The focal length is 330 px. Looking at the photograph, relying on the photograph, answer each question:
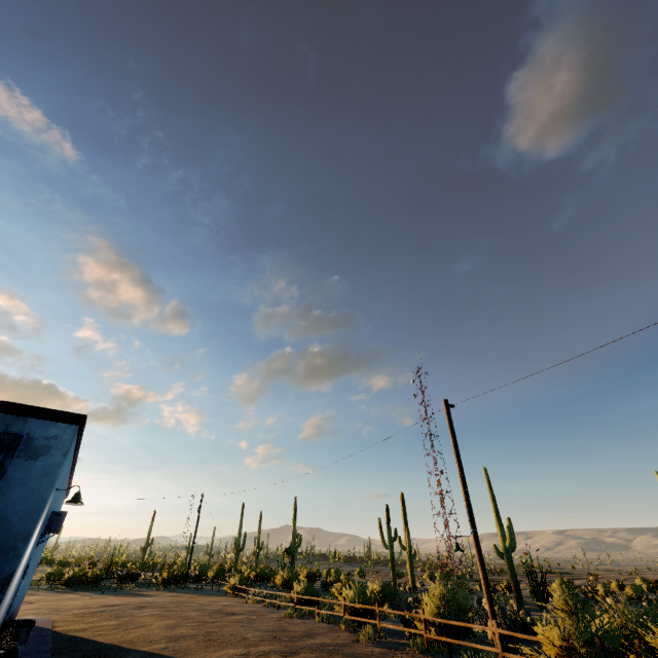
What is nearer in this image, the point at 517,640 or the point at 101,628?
the point at 517,640

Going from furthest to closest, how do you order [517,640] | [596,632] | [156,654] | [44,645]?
1. [517,640]
2. [44,645]
3. [156,654]
4. [596,632]

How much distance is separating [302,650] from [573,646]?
7126 millimetres

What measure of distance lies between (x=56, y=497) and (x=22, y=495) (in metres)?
3.59

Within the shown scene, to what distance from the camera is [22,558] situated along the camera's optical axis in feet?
22.4

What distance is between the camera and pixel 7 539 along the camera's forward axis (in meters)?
6.52

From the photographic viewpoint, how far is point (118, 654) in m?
9.30

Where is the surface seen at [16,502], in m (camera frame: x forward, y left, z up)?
(6.83, 6.48, -3.60)

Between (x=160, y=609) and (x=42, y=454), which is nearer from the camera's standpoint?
(x=42, y=454)

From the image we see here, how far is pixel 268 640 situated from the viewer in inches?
436

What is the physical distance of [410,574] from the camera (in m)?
37.1

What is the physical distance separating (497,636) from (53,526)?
1279cm

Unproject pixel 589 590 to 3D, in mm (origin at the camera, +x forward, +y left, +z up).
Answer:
(36094, -28593, -28706)

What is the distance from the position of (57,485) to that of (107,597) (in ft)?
80.0

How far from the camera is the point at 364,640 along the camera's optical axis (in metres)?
11.3

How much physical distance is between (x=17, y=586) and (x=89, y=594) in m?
25.6

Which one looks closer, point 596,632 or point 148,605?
point 596,632

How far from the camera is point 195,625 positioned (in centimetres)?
1333

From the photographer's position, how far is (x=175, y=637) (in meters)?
11.1

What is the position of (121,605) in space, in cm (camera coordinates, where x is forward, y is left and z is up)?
(1967, 1239, -1651)

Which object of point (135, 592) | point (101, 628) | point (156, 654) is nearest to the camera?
point (156, 654)

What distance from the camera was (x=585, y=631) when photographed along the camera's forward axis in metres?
7.32

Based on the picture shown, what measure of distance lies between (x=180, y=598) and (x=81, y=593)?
29.8 ft
